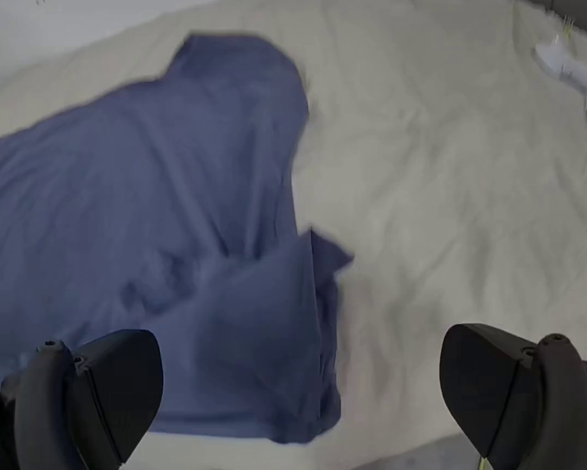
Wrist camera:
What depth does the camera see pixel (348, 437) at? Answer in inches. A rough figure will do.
6 inches
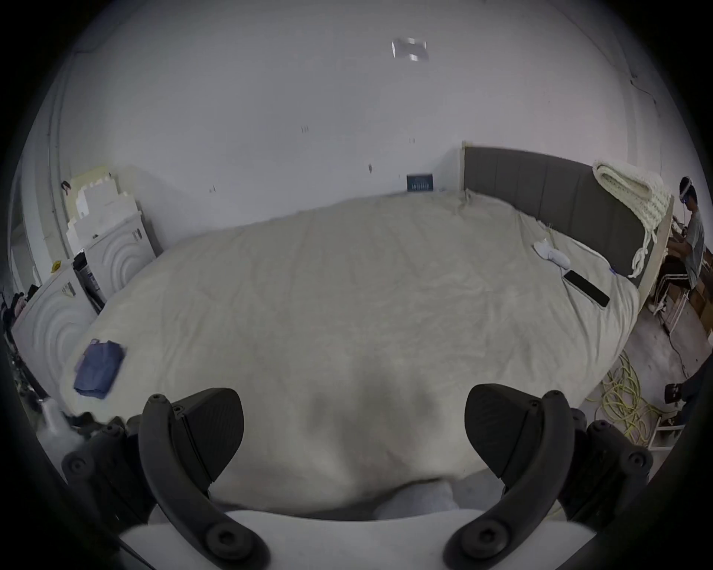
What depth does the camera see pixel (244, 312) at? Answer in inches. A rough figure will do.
16 inches
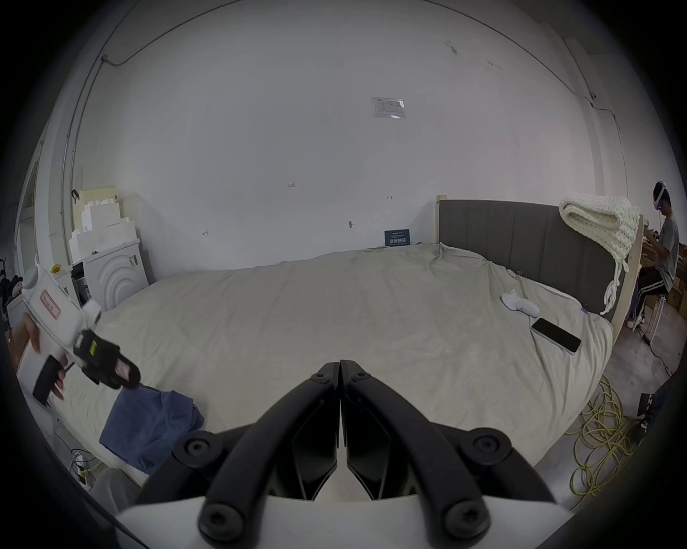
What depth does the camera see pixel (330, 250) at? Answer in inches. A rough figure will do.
51 inches
